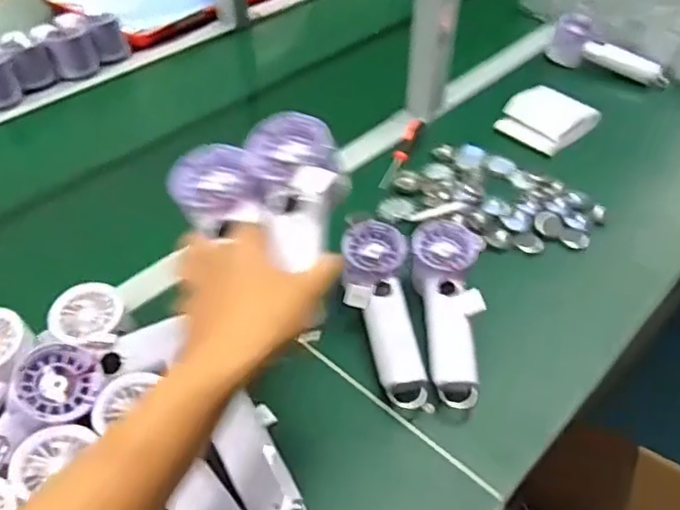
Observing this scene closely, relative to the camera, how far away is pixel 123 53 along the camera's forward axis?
101.5 centimetres

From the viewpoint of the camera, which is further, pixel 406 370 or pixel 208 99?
pixel 208 99

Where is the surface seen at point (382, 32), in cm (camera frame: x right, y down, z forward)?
(8.0, -41.0, 113.4)

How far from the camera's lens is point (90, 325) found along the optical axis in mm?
561

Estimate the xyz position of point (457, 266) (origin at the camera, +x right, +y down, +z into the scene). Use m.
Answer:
(0.118, 0.012, 0.611)

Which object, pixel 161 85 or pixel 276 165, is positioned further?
pixel 161 85

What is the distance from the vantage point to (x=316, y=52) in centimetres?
113.0

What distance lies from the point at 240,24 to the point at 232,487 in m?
0.871

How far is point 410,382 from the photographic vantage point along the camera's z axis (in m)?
0.550

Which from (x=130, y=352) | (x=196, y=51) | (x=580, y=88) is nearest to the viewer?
(x=130, y=352)

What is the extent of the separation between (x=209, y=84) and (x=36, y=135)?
0.294 metres

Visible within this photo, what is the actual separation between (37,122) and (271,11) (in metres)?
0.460

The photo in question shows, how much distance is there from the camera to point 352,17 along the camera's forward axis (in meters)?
1.144

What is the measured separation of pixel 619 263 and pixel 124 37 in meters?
0.836

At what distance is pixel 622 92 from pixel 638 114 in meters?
0.044

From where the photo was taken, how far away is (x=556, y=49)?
1000mm

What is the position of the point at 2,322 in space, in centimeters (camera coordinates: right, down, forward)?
(-29.6, 5.9, 54.5)

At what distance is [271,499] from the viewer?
47.5cm

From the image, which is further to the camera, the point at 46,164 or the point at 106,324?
the point at 46,164

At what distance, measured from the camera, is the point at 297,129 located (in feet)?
1.605

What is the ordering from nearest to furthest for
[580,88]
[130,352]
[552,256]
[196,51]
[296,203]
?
[296,203]
[130,352]
[552,256]
[580,88]
[196,51]

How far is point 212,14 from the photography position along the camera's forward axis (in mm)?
1114

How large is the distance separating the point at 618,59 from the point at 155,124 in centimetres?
76.3
